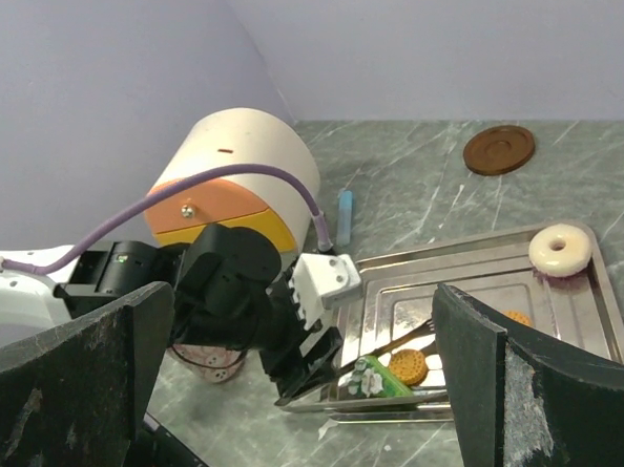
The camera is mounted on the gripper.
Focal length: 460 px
If the green treat were pushed farther away from the gripper in the camera view, which side of the gripper would it end up on, right or left?
=> Right.
If this photo were cropped to just its left half, would most of the orange cookie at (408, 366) survive the crop?
=> No.
